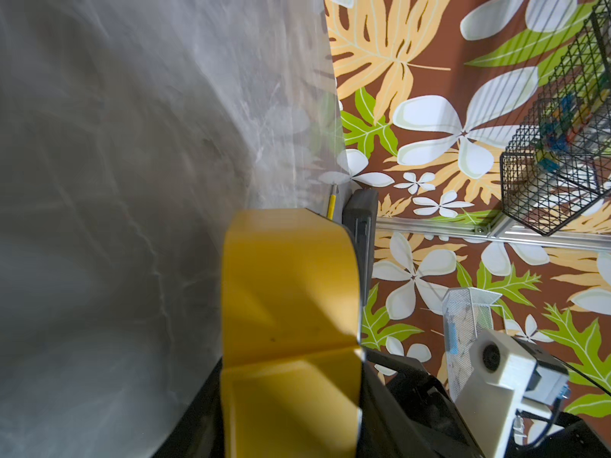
**Pixel 582,20 is how far from the camera? Give it in cm. Return JSON.**
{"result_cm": 32.6}

**Pixel 51,23 is how far from the camera? Give it in cm. Return JSON.**
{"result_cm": 7.1}

**Pixel 472,63 is how far from the camera? Give it in cm. Return JSON.**
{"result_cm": 39.1}

**Pixel 69,439 is how far from the camera? Give it in cm. Return JSON.**
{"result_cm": 8.6}

**Pixel 311,248 is how far from the camera? Give it in cm. Return JSON.**
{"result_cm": 7.9}

**Pixel 126,56 is how far from the camera? Give it in cm. Return JSON.**
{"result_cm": 9.3}

